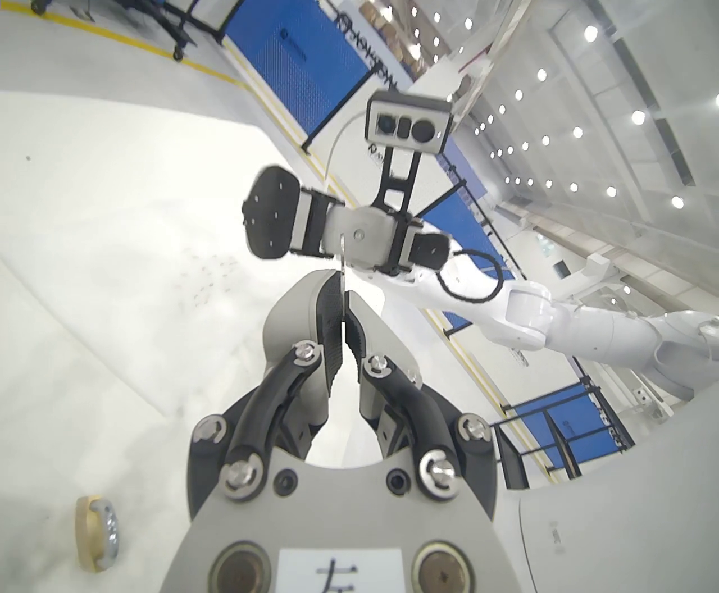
Q1. Does the camera see the spot at pixel (537, 261) from a shorter distance than the spot at pixel (371, 65)? Reply YES or NO.
A1. NO

Q2. Need the closer of the spot at pixel (605, 129) and the spot at pixel (442, 320) to the camera.
A2. The spot at pixel (442, 320)

Q3. More than 0.6 m between the camera and the spot at pixel (149, 345)? Reply YES or NO.
A3. NO

Q4. What's the camera-distance offset of the spot at pixel (597, 188) beyond the spot at pixel (600, 456), in metres?
A4. ~1.50 m

